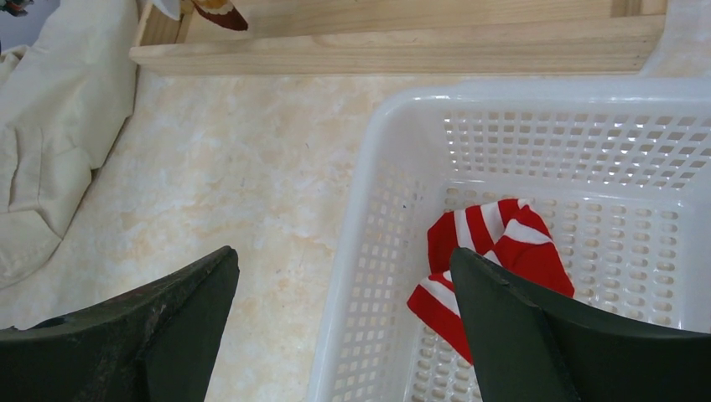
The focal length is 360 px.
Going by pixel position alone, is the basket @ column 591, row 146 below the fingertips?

No

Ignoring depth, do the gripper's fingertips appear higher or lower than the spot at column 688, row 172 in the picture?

Lower

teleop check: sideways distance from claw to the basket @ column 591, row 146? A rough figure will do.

Right 16 centimeters

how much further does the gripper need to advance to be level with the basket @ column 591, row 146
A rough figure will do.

About 10 centimeters

